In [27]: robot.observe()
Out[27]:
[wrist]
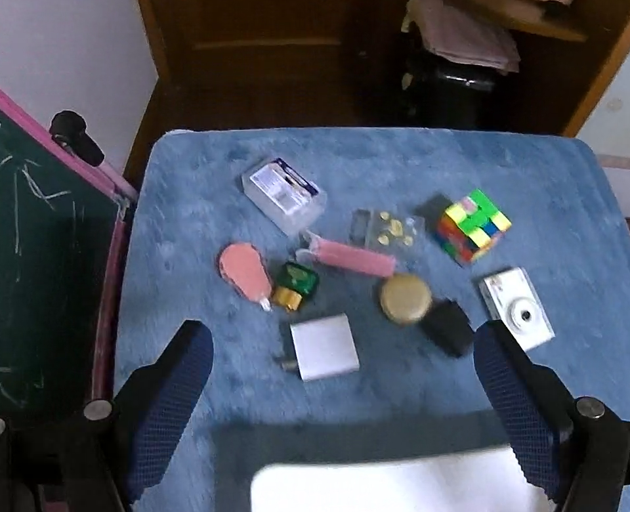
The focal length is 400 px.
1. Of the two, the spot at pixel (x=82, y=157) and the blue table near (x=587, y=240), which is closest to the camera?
the blue table near (x=587, y=240)
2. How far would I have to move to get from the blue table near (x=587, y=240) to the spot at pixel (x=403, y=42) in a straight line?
approx. 107.5 centimeters
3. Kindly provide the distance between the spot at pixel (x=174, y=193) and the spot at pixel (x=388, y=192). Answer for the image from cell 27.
approx. 25.8 centimeters
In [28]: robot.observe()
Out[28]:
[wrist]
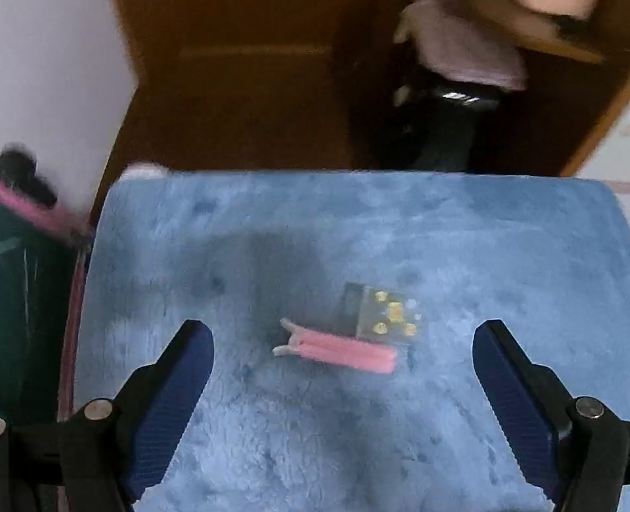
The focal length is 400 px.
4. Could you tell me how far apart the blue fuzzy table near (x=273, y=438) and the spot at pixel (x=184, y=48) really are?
approx. 127.8 centimeters
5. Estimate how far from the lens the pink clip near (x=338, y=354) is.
approx. 33.5 centimeters
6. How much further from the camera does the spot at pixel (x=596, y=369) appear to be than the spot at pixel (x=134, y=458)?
approx. 27.2 centimeters
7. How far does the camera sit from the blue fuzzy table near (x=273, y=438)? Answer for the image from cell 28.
approx. 31.5 centimeters
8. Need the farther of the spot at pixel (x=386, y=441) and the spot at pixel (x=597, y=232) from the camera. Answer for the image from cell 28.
the spot at pixel (x=597, y=232)
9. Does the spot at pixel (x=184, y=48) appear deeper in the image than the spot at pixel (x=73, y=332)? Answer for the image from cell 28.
yep
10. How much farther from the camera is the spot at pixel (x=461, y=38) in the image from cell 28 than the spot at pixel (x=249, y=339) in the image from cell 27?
45.4 centimeters
